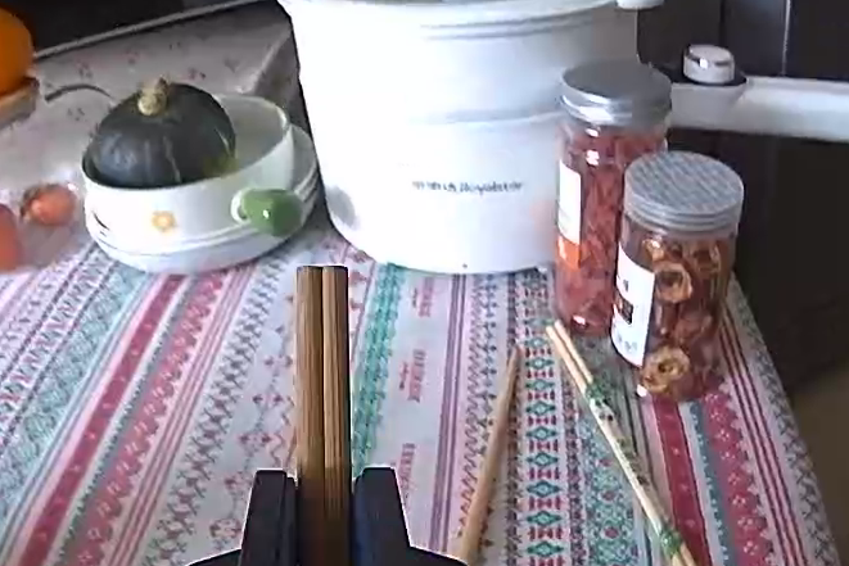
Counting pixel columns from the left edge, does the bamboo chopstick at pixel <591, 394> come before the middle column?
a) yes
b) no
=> b
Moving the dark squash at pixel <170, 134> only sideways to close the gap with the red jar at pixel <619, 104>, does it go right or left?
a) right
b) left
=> a
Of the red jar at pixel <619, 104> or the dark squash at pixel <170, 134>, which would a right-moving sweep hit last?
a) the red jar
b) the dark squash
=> a
